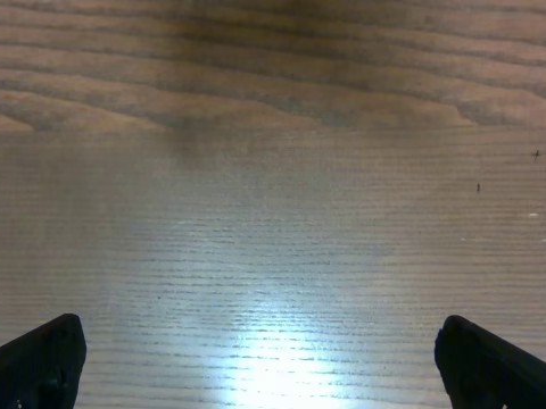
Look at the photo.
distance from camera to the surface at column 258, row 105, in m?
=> 0.205 m.
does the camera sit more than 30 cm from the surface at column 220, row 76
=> No.
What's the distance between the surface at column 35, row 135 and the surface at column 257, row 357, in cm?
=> 18.2 cm.
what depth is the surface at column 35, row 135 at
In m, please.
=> 0.201 m.
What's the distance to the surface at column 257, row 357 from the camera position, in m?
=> 0.226 m.
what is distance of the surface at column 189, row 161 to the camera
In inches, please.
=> 8.2 in.
